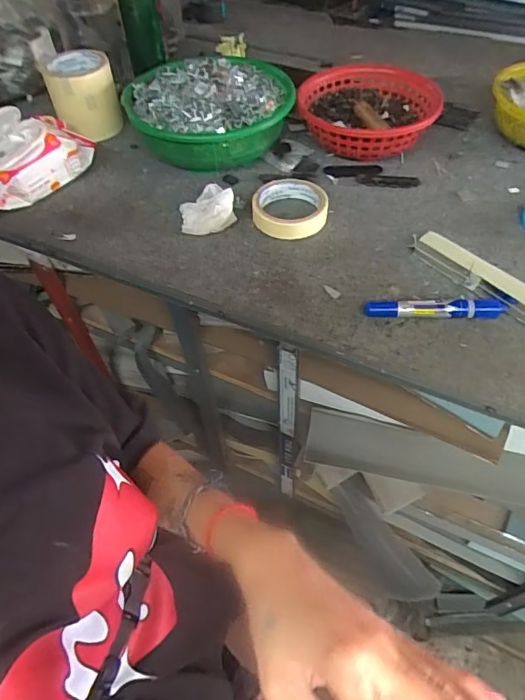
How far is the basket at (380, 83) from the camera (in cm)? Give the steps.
Edge pixels: (296, 106), (443, 106)
True size across the view: about 20.9 cm
Apparent size = 443 - 296 = 147 px
Focal length: about 490 px
Distance = focal length * true size / apparent size = 490 * 20.9 / 147 = 69.7 cm
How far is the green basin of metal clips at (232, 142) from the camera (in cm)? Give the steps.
Edge pixels: (130, 124), (295, 88)
True size across the view: about 23.3 cm
Apparent size = sqrt((295 - 130)^2 + (124 - 88)^2) = 169 px
Distance = focal length * true size / apparent size = 490 * 23.3 / 169 = 67.6 cm
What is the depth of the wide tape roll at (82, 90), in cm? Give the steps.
Edge pixels: (72, 50), (97, 143)
True size across the view: about 13.5 cm
Apparent size = sqrt((97 - 72)^2 + (143 - 50)^2) = 96 px
Distance = focal length * true size / apparent size = 490 * 13.5 / 96 = 68.9 cm
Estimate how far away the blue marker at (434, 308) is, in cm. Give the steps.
Edge pixels: (362, 309), (507, 309)
True size across the view: about 14.9 cm
Apparent size = 507 - 362 = 145 px
Distance = focal length * true size / apparent size = 490 * 14.9 / 145 = 50.4 cm
